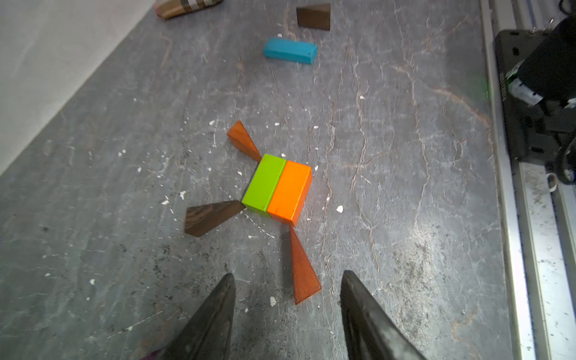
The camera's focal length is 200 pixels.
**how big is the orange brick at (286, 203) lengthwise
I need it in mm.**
62 millimeters

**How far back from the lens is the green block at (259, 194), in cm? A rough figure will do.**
22 centimeters

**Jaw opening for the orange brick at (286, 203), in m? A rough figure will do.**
0.03 meters

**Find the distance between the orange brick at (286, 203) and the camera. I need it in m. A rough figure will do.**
0.21 meters

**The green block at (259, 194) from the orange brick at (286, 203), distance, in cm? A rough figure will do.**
3 centimeters

